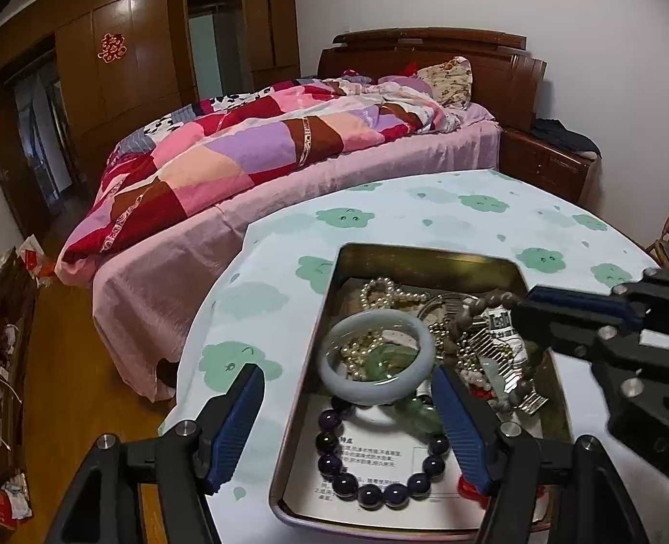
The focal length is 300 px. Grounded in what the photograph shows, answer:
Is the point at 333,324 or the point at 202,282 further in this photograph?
the point at 202,282

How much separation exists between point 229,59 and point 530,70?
3.099m

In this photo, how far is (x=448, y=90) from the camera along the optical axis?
4.556 feet

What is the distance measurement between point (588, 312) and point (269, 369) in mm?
190

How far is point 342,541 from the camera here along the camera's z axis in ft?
0.348

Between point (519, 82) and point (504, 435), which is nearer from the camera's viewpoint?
point (504, 435)

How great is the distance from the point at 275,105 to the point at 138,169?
23.08 inches

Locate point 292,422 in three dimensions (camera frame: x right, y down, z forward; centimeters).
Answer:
(-2.0, 7.0, 12.5)

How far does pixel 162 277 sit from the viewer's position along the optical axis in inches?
26.10

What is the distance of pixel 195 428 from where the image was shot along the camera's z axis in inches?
2.76

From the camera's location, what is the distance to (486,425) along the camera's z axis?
0.070 meters

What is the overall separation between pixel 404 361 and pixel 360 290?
8.2 centimetres

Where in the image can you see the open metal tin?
[333,292]

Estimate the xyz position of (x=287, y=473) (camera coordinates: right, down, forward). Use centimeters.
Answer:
(-2.6, 10.4, 12.8)

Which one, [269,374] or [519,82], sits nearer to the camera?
[269,374]

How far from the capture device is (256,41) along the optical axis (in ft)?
7.984

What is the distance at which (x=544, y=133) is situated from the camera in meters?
1.212

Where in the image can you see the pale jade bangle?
(375, 361)

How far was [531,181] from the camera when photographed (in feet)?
4.297
